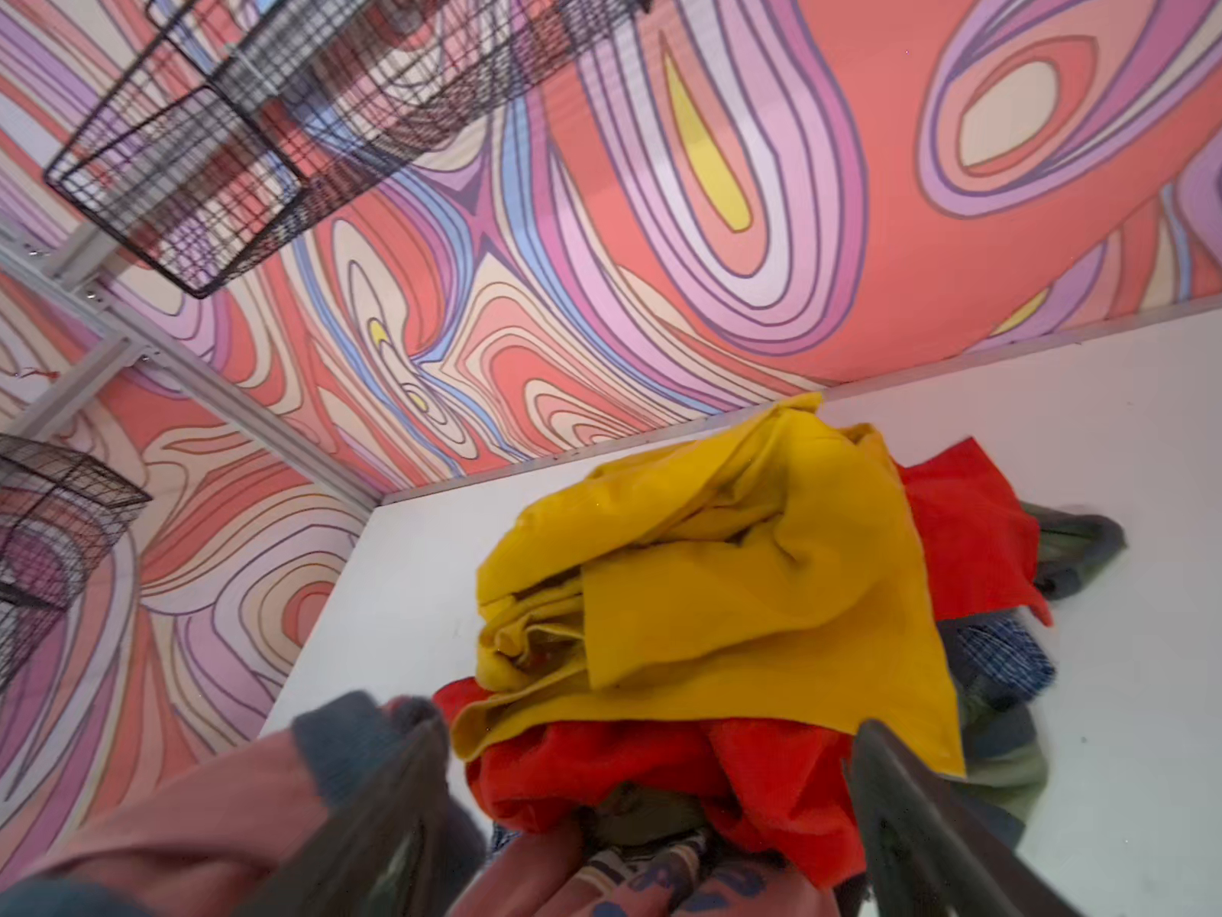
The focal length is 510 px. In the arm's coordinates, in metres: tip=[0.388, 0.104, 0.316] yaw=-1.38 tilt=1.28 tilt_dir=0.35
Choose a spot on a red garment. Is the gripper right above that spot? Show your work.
Red garment: at (977, 529)
Spot straight below the gripper: (889, 911)
Gap right in the picture ≈ 0.119 m
Gap up in the picture ≈ 0.166 m
Picture right, in the arm's axes = (cos(yaw), sin(yaw)) = (cos(-1.38), sin(-1.38)) = (0.190, -0.982)
Picture up, in the arm's axes = (-sin(yaw), cos(yaw)) = (0.982, 0.190)
Move = gap right × picture right + gap up × picture up = 0.119 × (0.190, -0.982) + 0.166 × (0.982, 0.190) = (0.186, -0.085) m
Goal = tip + move = (0.388, 0.104) + (0.186, -0.085) = (0.574, 0.019) m
Length of the move = √(0.186² + (-0.085)²) = 0.205 m
Lined up (within 0.02 m)? 0.205 ≥ 0.02, so no
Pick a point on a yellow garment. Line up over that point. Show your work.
Yellow garment: at (712, 584)
Spot straight below the gripper: (889, 911)
Gap right in the picture ≈ -0.017 m
Gap up in the picture ≈ 0.096 m
Picture right, in the arm's axes = (cos(yaw), sin(yaw)) = (cos(-1.38), sin(-1.38)) = (0.190, -0.982)
Picture up, in the arm's axes = (-sin(yaw), cos(yaw)) = (0.982, 0.190)
Move = gap right × picture right + gap up × picture up = -0.017 × (0.190, -0.982) + 0.096 × (0.982, 0.190) = (0.091, 0.035) m
Goal = tip + move = (0.388, 0.104) + (0.091, 0.035) = (0.479, 0.139) m
Length of the move = √(0.091² + 0.035²) = 0.097 m
Lined up to begin with (within 0.02 m)? 0.097 ≥ 0.02, so no
